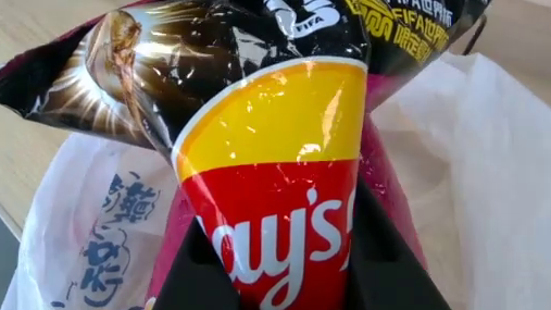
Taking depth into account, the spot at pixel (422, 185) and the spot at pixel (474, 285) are 0.071 m apart.
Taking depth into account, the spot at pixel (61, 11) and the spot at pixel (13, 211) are 0.306 m apart.
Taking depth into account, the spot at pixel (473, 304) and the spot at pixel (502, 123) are 0.110 m apart.
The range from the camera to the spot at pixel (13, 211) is 0.251 m.
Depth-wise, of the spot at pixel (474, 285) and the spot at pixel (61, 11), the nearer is the spot at pixel (474, 285).
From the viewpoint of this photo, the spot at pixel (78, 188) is 0.182 m away.
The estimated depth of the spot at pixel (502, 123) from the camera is 0.222 m.
